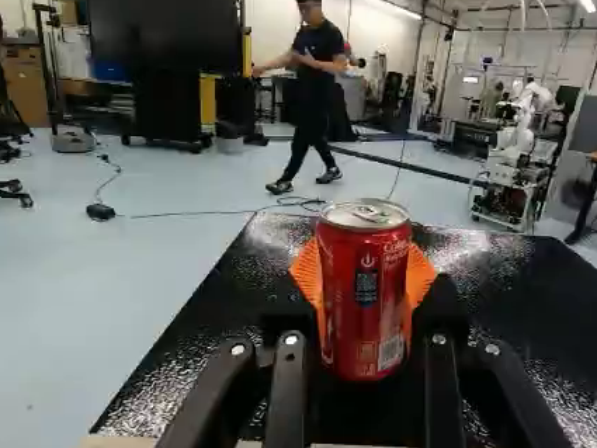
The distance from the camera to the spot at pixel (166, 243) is seven feet.
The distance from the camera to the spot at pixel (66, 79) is sixteen feet.
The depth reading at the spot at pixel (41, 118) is sixteen feet.
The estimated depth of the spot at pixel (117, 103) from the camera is seventeen feet.
